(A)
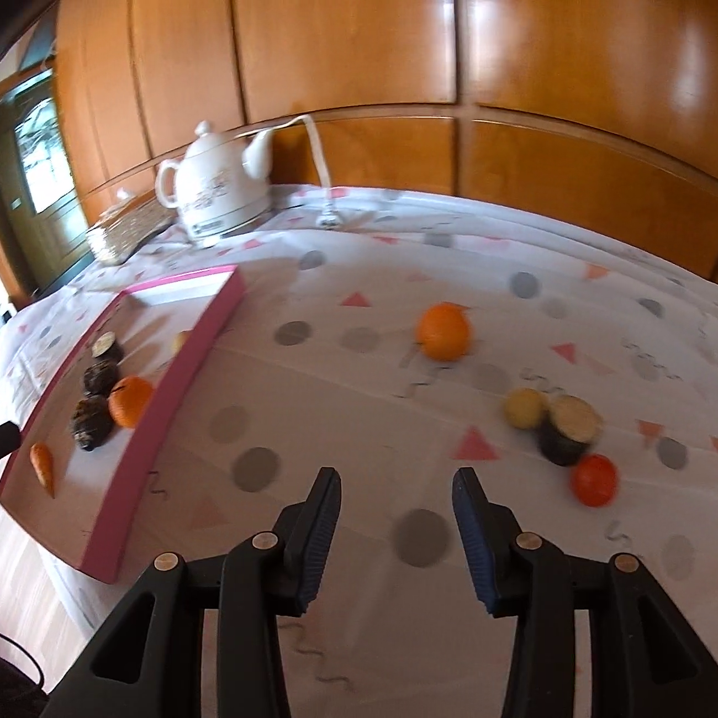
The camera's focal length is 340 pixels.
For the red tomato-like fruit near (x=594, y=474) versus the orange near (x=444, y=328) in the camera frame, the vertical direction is down.
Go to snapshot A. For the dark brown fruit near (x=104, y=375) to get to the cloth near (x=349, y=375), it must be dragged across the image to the right.
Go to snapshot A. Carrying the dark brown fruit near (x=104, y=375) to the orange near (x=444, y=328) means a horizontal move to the right in the frame.
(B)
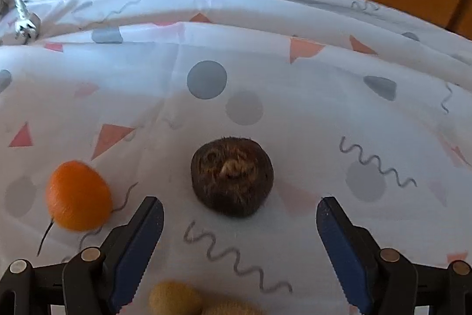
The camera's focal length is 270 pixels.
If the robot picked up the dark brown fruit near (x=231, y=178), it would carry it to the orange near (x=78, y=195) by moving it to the left in the frame.
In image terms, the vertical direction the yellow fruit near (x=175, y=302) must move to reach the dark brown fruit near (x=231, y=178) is up.
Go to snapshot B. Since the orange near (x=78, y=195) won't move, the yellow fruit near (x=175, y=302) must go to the left in the image to meet it.
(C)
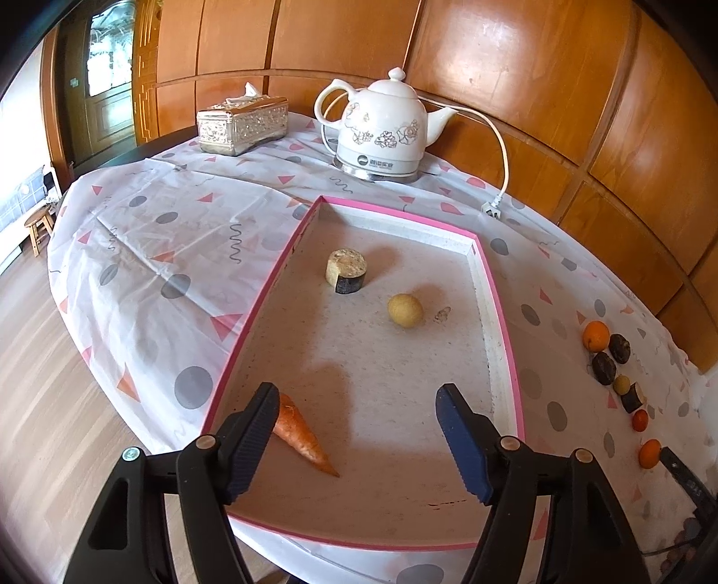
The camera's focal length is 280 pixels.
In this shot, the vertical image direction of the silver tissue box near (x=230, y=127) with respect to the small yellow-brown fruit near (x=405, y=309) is up.
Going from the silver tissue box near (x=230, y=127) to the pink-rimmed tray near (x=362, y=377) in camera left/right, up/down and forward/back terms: 22.6 cm right, 37.1 cm down and 18.4 cm back.
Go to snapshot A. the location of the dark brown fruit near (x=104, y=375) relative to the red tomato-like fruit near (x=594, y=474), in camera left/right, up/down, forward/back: 35.9 cm left, 5.7 cm up and 5.7 cm forward
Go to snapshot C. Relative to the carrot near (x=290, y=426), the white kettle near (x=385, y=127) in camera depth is farther.
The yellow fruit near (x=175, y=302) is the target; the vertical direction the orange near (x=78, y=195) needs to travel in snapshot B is down.
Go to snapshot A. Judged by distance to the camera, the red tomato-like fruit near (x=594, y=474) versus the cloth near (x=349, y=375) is closer.
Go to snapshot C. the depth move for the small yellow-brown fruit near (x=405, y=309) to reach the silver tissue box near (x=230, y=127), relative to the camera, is farther
